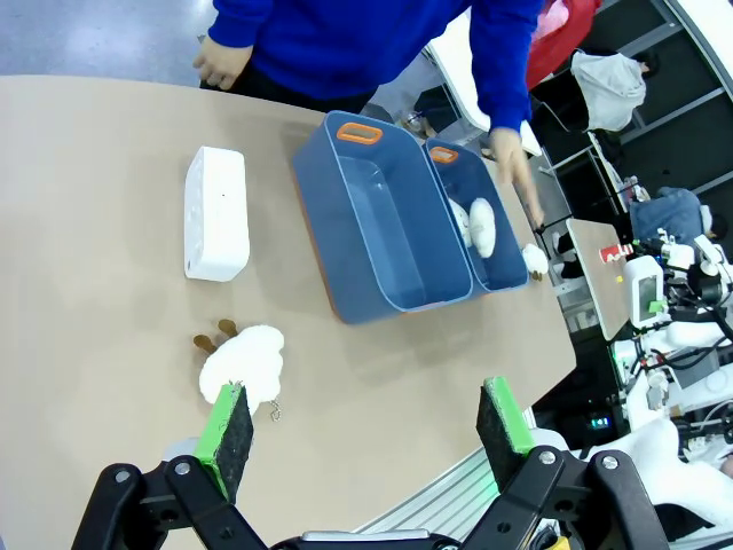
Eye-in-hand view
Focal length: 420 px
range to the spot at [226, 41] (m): 0.488
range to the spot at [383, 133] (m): 0.607
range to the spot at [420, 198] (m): 0.641
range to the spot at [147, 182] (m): 0.408
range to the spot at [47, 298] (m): 0.303
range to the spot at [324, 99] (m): 0.735
